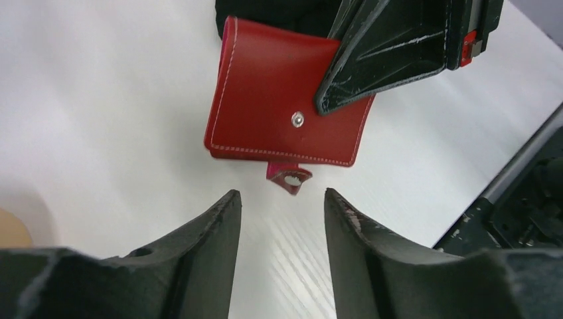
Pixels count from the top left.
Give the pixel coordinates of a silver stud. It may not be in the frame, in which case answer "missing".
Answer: x=297, y=119
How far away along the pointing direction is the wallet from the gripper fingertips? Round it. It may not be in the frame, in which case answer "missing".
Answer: about 5cm
